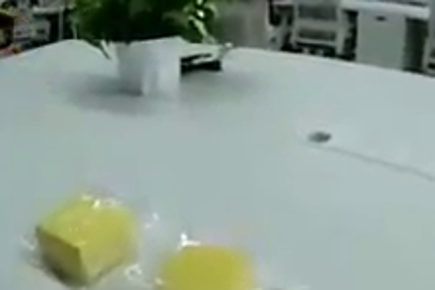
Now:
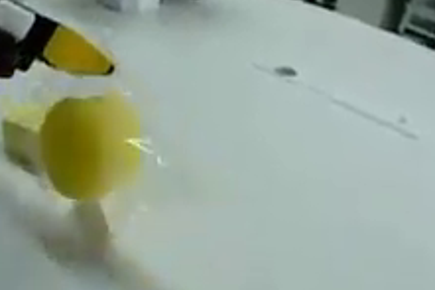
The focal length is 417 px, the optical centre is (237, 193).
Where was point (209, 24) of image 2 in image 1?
[234, 96]
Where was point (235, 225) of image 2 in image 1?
out of view
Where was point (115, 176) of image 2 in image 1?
moved
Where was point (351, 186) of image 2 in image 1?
[402, 250]
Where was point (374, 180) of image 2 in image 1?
[425, 239]
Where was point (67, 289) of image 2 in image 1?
out of view
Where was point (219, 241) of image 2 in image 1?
out of view
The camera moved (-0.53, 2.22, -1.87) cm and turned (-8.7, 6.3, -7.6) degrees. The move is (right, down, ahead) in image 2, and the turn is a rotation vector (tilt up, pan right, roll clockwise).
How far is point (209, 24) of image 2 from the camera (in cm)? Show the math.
Match in image 1: (234, 96)
Lens distortion: too large to triangulate
Estimated depth ≈ 83.9 cm
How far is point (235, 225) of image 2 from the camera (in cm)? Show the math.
Match in image 1: out of view, so can't triangulate
Estimated depth ≈ 36.9 cm
